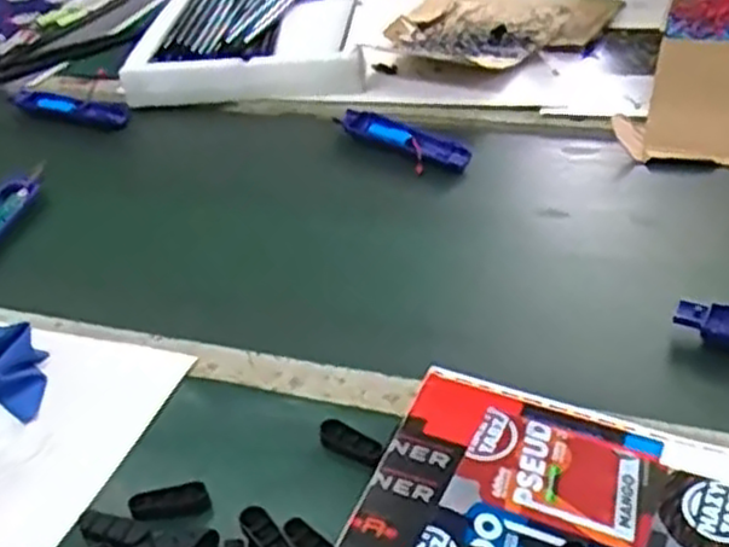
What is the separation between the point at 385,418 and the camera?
569 millimetres

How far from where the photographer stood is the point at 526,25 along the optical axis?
1.129 meters

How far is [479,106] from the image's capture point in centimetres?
95.7

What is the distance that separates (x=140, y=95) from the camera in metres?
1.073

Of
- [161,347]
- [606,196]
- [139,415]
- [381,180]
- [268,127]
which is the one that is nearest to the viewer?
[139,415]

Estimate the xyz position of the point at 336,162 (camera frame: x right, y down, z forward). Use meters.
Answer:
(-0.030, -0.122, 0.946)

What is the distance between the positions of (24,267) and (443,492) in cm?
50.2

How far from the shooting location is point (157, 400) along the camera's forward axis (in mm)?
619

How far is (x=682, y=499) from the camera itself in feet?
1.593

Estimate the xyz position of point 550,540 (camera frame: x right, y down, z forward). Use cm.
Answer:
(10.4, 14.9, 46.4)

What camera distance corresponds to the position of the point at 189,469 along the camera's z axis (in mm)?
554

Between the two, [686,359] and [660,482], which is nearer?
[660,482]

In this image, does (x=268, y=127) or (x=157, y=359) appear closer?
(x=157, y=359)

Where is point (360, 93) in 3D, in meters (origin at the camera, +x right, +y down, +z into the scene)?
(-0.004, -0.212, 1.015)

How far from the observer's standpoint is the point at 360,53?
102.7 cm

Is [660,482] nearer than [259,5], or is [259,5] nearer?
[660,482]

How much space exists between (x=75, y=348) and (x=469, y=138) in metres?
0.457

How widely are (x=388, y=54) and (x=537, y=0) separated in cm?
26.1

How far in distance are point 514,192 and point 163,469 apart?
43.3 centimetres

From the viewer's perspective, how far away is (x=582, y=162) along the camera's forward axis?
0.846 m

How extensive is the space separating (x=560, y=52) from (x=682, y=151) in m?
0.260

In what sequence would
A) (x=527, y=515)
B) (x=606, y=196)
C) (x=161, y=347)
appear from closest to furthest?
1. (x=527, y=515)
2. (x=161, y=347)
3. (x=606, y=196)

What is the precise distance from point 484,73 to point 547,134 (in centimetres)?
16.2
